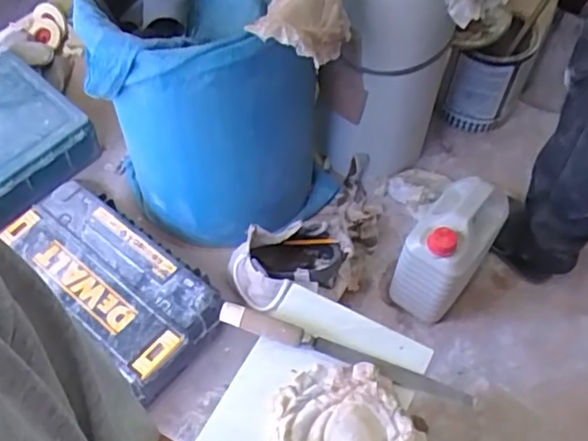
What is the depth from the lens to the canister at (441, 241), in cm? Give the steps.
Opposite edges: (489, 182), (403, 310)
True size parallel to the image plane ~ 26.7 cm
Size in the image = sqrt((489 - 403)**2 + (310 - 182)**2) = 154 px
Focal length ~ 610 px
Depth = focal length * true size / size in the image = 610 * 26.7 / 154 = 105.8 cm
